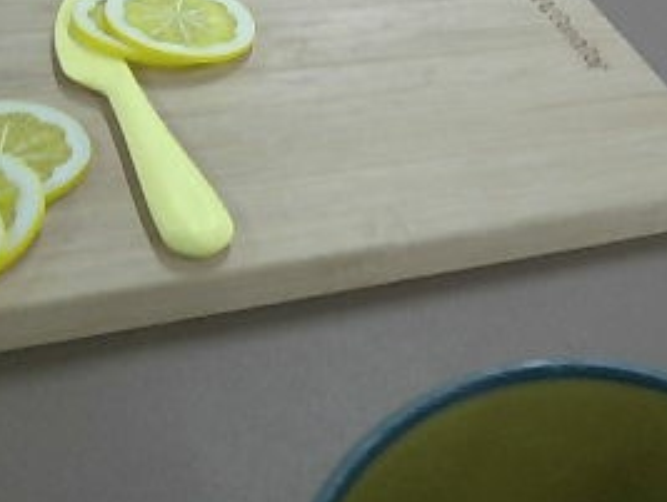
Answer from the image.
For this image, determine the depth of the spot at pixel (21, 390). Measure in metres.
That's 0.349 m.
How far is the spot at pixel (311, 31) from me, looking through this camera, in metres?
The camera is 0.479 m from the spot at pixel (311, 31).
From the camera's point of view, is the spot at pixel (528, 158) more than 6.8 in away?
Yes
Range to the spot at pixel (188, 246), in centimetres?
Its depth is about 36.6 cm.
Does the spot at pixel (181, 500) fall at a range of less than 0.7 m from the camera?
Yes
